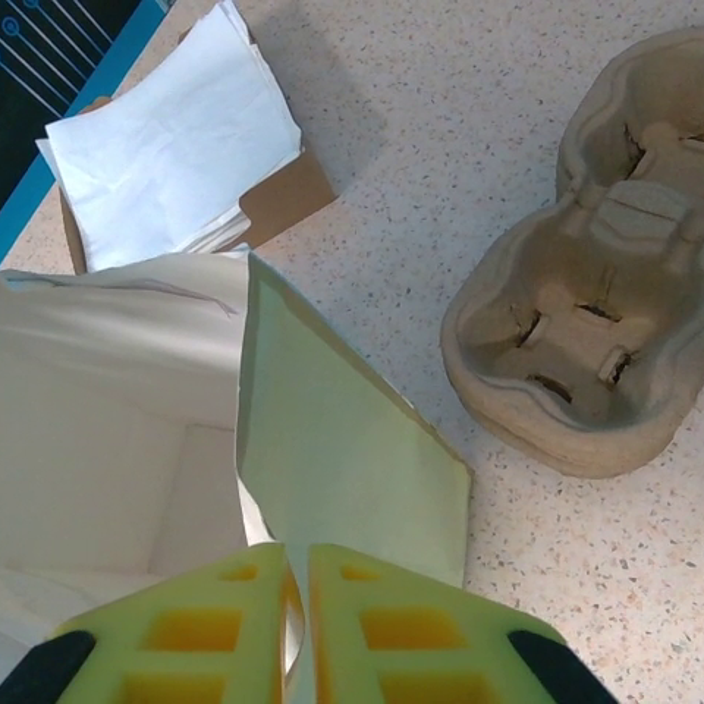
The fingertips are 257 mm off the counter.
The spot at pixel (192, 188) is 47 mm above the counter.
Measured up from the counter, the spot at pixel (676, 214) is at 94 mm.
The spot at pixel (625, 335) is 54 mm above the counter.
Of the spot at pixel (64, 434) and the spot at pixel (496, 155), the spot at pixel (64, 434) is higher.
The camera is 347 mm above the counter.
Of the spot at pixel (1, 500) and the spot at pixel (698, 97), the spot at pixel (698, 97) is lower.
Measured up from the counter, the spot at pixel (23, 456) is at 160 mm.
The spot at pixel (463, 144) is 0 mm above the counter.
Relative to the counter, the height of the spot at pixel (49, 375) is 166 mm.
